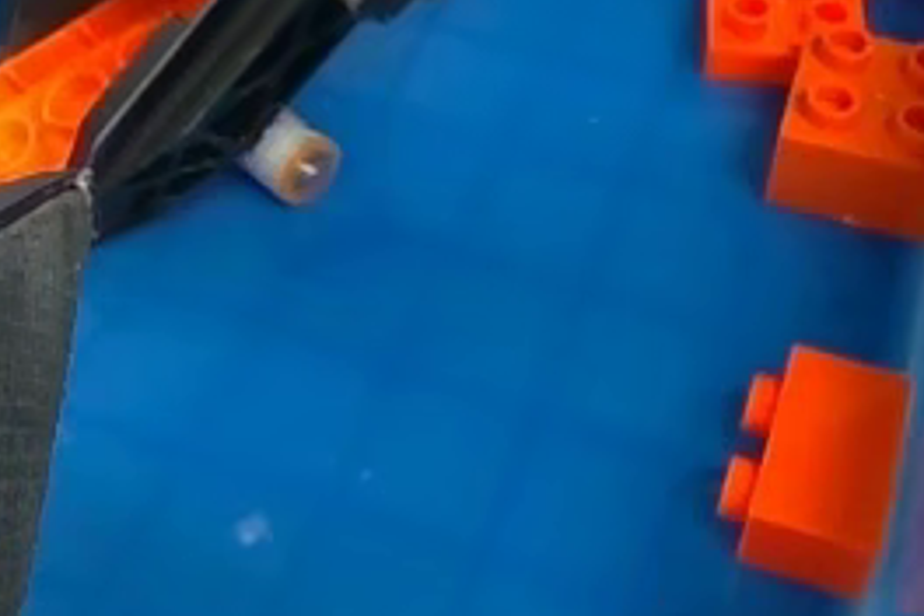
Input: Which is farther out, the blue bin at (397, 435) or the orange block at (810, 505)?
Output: the blue bin
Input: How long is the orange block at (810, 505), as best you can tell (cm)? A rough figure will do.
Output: 3 centimetres
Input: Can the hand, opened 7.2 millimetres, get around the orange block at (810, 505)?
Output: no
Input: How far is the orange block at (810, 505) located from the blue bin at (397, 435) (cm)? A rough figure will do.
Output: 7 centimetres
